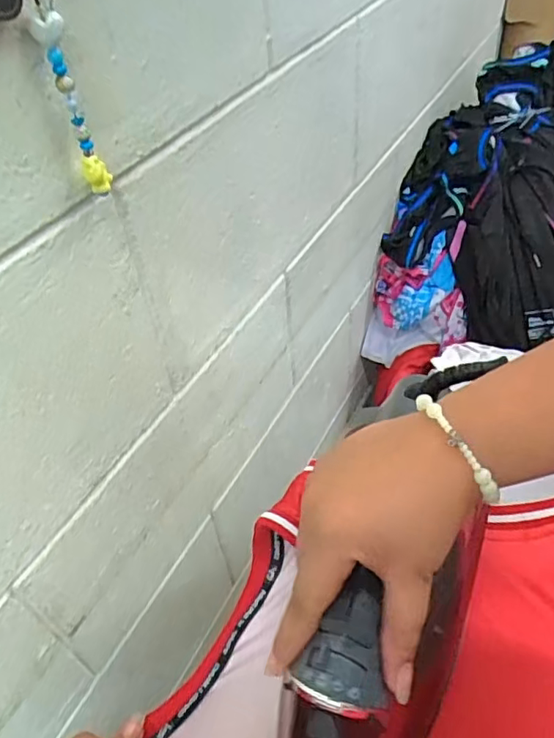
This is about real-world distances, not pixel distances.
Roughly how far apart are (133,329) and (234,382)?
203mm

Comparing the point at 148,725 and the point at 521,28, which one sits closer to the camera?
the point at 148,725

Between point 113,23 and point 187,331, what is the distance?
24.1cm

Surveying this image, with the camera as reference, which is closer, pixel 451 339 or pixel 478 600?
pixel 478 600

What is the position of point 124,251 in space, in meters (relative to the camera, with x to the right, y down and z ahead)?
(-0.108, -0.083, 0.400)

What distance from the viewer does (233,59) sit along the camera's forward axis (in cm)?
44.3

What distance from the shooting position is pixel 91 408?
0.421 metres

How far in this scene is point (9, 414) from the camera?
35.5 cm

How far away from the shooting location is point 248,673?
1.326 feet

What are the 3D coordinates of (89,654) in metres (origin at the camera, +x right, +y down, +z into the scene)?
(-0.172, 0.262, 0.523)

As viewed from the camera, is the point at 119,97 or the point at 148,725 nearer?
the point at 119,97

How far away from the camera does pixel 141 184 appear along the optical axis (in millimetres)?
394

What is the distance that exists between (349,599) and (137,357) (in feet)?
0.849

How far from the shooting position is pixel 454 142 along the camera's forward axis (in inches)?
36.64

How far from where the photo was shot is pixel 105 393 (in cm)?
43.1

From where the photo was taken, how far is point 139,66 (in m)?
0.356

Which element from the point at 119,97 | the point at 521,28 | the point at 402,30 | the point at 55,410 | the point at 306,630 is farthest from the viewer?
the point at 521,28

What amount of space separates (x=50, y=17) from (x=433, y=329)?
0.762 metres

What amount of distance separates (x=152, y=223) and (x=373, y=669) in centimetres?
32.1

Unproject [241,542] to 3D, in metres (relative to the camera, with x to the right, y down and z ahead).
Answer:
(-0.047, 0.230, 0.748)

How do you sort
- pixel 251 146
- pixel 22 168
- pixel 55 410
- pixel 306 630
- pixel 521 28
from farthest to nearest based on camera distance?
pixel 521 28, pixel 251 146, pixel 55 410, pixel 22 168, pixel 306 630

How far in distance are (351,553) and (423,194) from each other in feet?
2.598

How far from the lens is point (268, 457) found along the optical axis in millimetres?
772
